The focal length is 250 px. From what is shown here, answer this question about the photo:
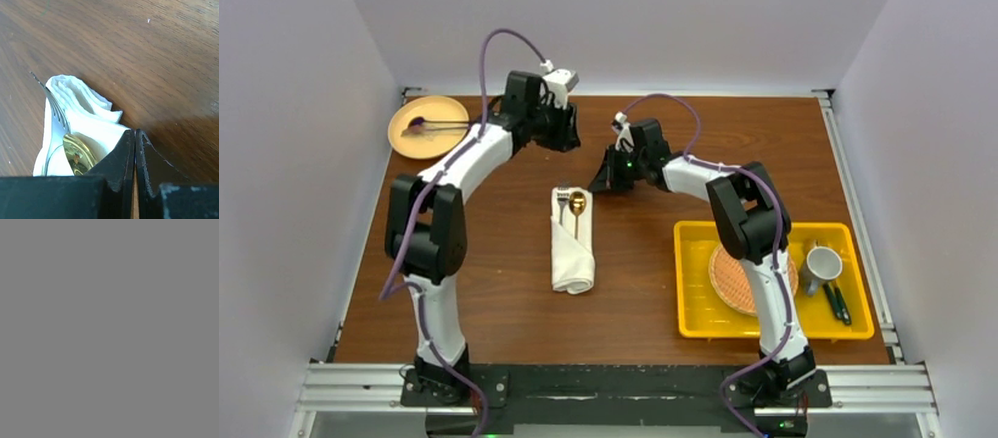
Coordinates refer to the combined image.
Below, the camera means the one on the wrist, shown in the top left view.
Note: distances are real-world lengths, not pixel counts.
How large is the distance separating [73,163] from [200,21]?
11.8 cm

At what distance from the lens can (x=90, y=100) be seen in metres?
0.17

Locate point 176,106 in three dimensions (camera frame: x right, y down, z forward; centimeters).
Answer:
(3.6, -0.1, 13.1)

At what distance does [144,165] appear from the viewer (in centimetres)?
9.0

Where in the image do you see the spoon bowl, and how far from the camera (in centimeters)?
(78, 154), 16.7 centimeters

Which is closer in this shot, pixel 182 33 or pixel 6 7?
pixel 182 33

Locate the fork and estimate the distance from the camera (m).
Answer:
[55,105], 0.184 m

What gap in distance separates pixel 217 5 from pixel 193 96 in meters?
0.04

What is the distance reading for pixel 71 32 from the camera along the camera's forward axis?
0.20 m

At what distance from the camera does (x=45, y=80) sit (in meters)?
0.24

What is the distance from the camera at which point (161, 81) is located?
13.5cm

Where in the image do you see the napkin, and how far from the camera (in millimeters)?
(79, 105), 171 millimeters

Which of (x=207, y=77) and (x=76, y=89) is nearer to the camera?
(x=207, y=77)

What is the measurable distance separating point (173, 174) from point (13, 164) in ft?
1.05

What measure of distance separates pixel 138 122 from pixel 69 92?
0.06 metres

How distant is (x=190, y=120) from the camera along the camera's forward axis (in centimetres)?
12.4

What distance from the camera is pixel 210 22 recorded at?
0.11 m

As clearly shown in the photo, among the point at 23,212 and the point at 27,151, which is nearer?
the point at 23,212

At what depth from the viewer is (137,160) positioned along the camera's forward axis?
97 mm

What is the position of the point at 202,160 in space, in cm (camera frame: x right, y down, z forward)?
(4.8, 2.7, 12.3)
